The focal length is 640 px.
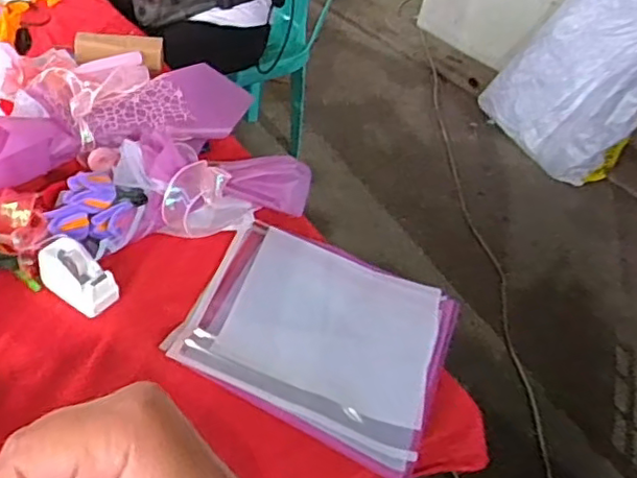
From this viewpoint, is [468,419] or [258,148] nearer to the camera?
[468,419]

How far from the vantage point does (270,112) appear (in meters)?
2.205

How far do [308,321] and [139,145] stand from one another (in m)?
0.325

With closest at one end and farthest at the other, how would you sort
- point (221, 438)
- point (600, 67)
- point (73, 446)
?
point (73, 446), point (221, 438), point (600, 67)

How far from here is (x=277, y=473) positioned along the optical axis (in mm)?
682

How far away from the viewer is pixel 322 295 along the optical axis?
0.847 meters

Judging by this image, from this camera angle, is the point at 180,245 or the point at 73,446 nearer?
the point at 73,446

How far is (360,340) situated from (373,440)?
0.464ft

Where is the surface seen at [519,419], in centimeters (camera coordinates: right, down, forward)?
(39.1, 35.3, 141.8)

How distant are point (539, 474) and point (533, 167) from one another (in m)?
1.207

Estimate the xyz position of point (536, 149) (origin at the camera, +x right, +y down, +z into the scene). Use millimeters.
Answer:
(735, -316, 2334)

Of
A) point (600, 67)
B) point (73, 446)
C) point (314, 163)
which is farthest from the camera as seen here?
point (600, 67)

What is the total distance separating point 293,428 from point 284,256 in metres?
0.247

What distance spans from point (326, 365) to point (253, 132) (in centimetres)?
139.8

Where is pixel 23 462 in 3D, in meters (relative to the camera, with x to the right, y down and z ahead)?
(-0.101, 0.077, 0.217)

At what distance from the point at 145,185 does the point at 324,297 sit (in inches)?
10.88

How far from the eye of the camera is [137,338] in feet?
2.417

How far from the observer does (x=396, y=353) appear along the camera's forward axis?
805 mm

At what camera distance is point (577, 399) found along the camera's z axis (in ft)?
5.018

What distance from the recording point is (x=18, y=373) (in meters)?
0.685

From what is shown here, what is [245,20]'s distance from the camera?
59.65 inches

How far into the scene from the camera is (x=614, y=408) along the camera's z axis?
150.9cm

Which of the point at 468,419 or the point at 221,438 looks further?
the point at 468,419
